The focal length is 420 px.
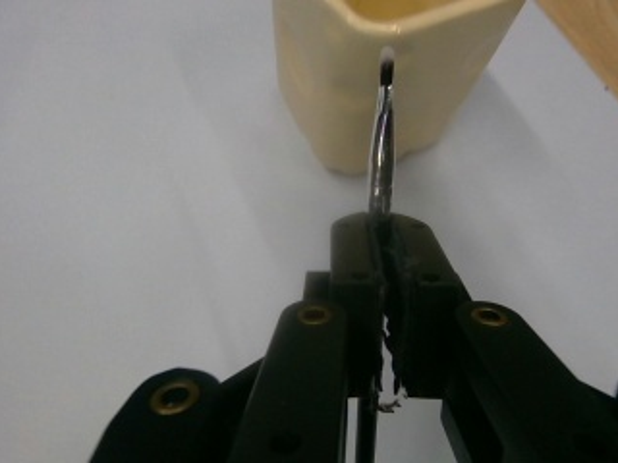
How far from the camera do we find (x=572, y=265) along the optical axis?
0.226 meters

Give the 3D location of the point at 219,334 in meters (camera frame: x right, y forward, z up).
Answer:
(-0.044, 0.210, -0.051)

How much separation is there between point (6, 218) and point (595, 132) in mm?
344

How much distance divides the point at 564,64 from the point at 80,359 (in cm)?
33.6

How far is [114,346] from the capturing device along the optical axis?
0.207 meters

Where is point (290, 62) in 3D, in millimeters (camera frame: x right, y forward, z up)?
(-8, 200, 80)

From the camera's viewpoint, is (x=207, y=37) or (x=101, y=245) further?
(x=207, y=37)

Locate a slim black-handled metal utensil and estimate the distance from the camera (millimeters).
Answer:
(381, 145), 108 millimeters

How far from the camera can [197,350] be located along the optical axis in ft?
0.681

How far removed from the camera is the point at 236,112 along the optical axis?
0.820 ft

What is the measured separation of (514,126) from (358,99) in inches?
5.58

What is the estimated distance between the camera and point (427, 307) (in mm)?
75

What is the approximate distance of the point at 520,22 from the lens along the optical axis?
281 mm

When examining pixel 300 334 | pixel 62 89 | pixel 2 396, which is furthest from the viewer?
pixel 62 89

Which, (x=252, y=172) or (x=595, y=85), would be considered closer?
(x=252, y=172)

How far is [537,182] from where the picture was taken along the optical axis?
0.242 m

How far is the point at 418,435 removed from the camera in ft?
0.647

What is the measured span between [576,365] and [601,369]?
0.044ft
